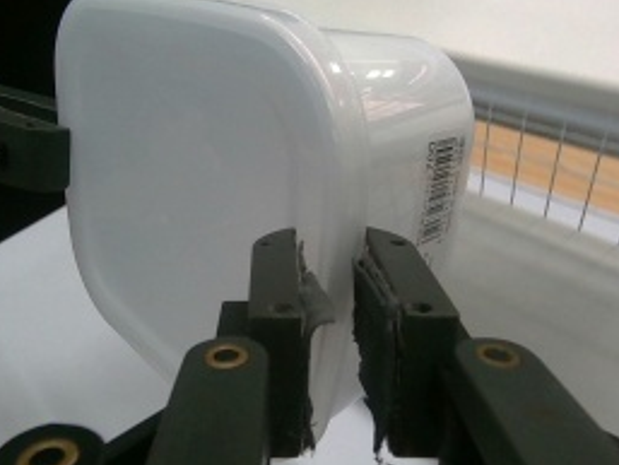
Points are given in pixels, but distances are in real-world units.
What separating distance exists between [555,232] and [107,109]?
12.40 inches

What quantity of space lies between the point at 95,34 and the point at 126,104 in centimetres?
2.6

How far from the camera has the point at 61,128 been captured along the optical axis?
17.8 cm

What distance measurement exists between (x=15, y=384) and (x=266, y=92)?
1.125 feet

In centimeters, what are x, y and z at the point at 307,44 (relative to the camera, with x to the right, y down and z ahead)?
(-0.1, -3.7, 10.4)

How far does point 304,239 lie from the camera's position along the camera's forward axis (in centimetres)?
12.1

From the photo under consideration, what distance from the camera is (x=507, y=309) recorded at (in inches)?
13.08

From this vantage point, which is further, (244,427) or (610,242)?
(610,242)

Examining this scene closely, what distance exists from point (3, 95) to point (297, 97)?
139 millimetres

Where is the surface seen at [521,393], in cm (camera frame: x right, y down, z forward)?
(2.5, 1.9, 6.3)

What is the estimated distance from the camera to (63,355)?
0.372 metres

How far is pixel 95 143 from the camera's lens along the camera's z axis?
0.595 feet

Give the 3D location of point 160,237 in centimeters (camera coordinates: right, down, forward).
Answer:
(-5.3, 0.2, 18.1)

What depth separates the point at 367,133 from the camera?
0.111 meters

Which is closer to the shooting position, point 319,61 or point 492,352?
point 492,352

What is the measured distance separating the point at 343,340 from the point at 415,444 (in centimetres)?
4.7

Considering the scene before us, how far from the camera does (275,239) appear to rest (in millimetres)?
109

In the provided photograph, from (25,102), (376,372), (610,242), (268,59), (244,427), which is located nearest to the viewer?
(244,427)

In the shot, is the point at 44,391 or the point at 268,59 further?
the point at 44,391

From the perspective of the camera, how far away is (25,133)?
0.525ft

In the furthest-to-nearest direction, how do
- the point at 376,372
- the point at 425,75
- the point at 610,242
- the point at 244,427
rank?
the point at 610,242
the point at 425,75
the point at 376,372
the point at 244,427

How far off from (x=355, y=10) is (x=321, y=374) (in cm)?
17.4

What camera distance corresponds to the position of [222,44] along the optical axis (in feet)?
0.404
